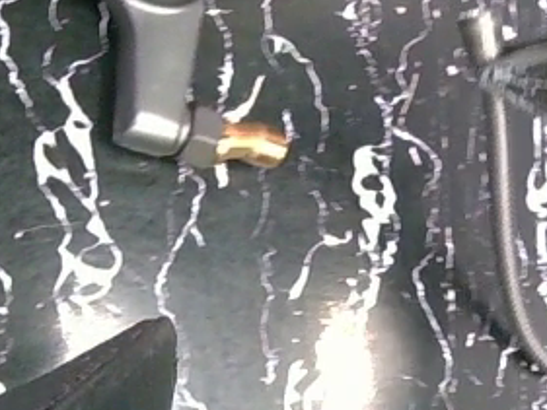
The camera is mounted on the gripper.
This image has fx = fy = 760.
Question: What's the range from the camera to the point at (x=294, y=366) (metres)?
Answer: around 0.391m

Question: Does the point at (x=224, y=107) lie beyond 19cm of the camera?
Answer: yes

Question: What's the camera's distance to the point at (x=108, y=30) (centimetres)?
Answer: around 37.7cm

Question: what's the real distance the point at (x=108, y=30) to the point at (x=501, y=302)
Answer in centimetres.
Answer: around 27.1cm

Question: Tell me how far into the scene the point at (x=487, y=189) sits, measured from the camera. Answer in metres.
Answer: around 0.461m

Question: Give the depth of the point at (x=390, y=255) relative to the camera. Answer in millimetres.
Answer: around 425mm

